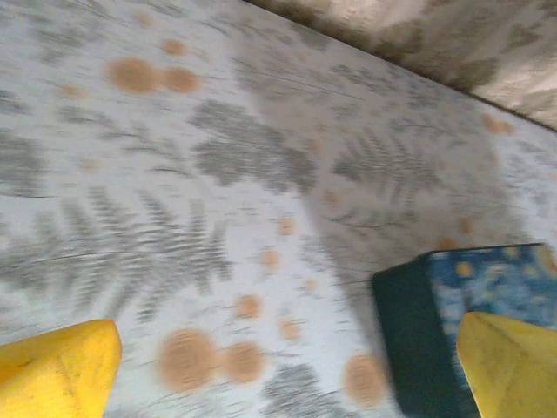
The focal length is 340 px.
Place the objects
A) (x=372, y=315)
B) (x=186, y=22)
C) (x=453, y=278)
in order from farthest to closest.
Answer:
(x=186, y=22) → (x=372, y=315) → (x=453, y=278)

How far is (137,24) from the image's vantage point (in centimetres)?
31.9

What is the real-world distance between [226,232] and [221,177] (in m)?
0.050

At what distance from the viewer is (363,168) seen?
369 millimetres

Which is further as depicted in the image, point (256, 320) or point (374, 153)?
point (374, 153)

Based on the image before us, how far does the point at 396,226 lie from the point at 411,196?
0.163 feet

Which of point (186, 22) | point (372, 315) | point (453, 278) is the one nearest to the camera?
point (453, 278)

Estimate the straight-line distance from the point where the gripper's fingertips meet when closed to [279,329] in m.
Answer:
0.184

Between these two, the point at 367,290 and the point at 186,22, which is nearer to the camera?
the point at 367,290

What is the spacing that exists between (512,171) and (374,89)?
248 millimetres

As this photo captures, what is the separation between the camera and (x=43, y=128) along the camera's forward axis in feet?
0.822

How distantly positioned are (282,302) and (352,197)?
0.134 m

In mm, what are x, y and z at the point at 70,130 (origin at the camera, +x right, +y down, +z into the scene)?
(-162, -61, 258)

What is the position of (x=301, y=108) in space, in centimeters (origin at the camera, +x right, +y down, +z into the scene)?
(2.2, -10.9, 36.5)

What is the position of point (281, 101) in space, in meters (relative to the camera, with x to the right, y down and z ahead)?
(0.000, -0.114, 0.357)

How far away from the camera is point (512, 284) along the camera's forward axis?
11.14 inches

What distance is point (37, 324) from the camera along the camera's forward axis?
0.207 metres

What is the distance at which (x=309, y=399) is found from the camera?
0.841 ft

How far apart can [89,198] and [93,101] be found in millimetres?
86

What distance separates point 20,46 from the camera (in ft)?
0.873

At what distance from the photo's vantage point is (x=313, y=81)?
0.388m

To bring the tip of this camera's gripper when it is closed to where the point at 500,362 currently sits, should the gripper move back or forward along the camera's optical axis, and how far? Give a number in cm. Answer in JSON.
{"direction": "back", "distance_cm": 1.8}

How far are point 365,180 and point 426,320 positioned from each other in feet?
0.526

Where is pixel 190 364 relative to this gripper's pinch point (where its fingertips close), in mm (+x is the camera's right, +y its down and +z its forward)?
(-65, 73, 139)

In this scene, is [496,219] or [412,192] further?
[496,219]

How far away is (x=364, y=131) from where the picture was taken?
0.391 m

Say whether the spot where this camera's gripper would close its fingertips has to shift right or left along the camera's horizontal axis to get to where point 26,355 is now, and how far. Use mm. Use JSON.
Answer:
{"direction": "left", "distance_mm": 56}
